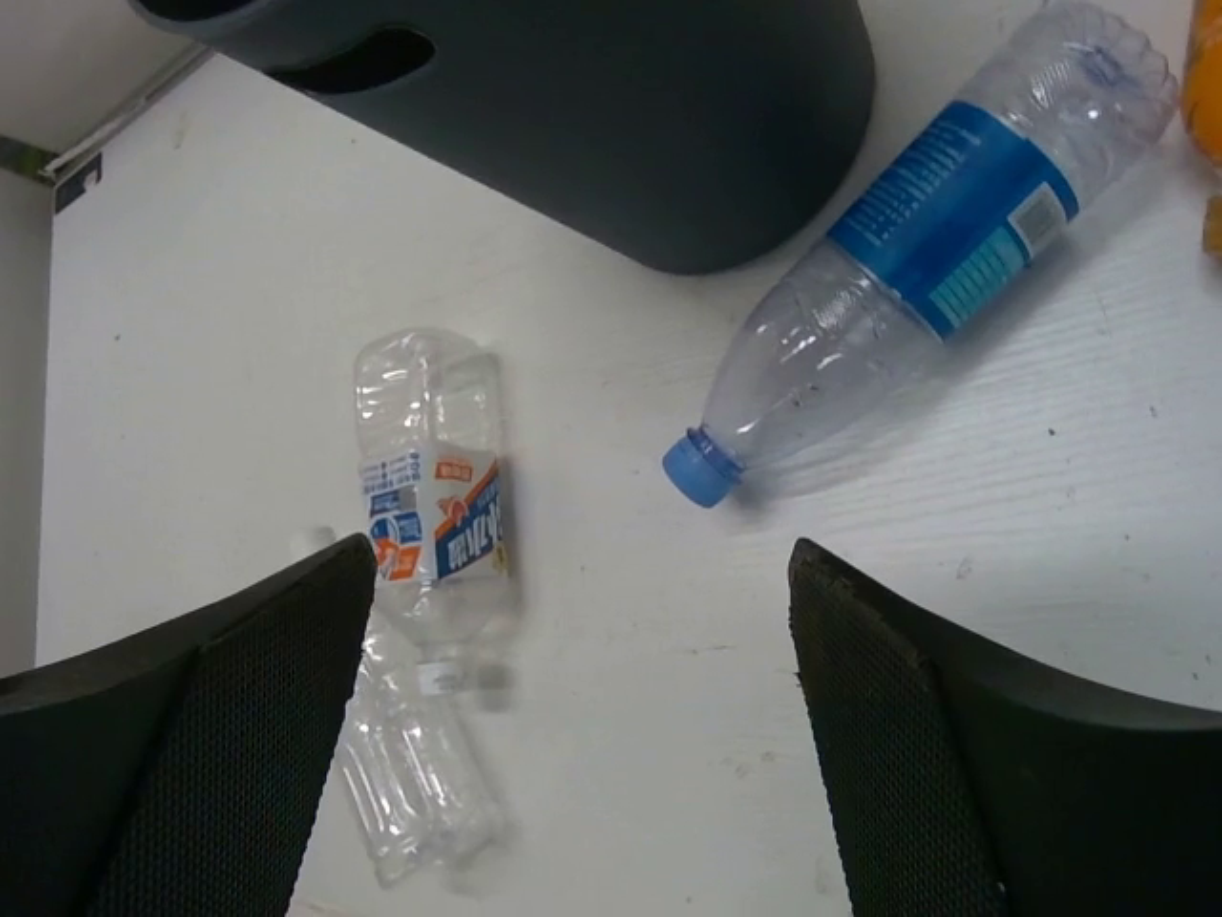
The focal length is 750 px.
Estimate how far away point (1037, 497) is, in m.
0.289
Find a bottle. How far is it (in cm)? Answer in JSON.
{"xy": [1066, 106], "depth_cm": 25.2}
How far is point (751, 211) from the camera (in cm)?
32.2
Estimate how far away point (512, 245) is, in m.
0.449
